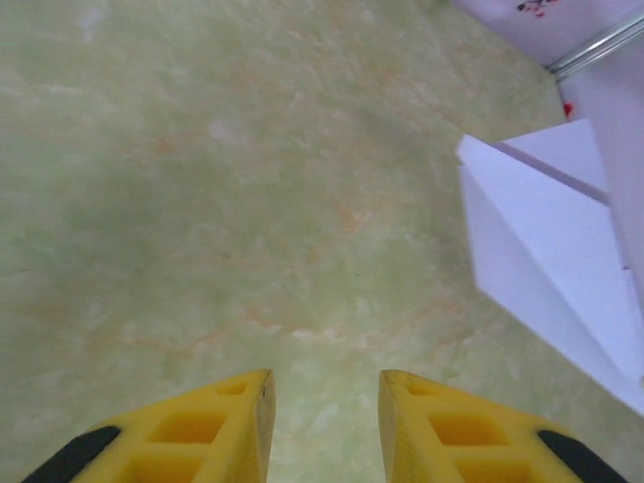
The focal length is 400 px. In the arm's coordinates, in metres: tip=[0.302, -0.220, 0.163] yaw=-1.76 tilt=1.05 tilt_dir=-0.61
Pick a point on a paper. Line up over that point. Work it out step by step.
Paper: pixel (546, 256)
Spot straight below the gripper: (162, 386)
Gap right in the picture ≈ 0.185 m
Gap up in the picture ≈ 0.079 m
Picture right, in the arm's axes = (cos(yaw), sin(yaw)) = (cos(-1.76), sin(-1.76)) = (-0.188, -0.982)
Picture up, in the arm's axes = (-sin(yaw), cos(yaw)) = (0.982, -0.188)
Move = gap right · picture right + gap up · picture up = 0.185 · (-0.188, -0.982) + 0.079 · (0.982, -0.188) = (0.043, -0.197) m
Target = tip + move = (0.302, -0.220) + (0.043, -0.197) = (0.345, -0.417) m
Length of the move = √(0.043² + (-0.197)²) = 0.202 m
Lined up already (within 0.02 m)? 0.202 ≥ 0.02, so no
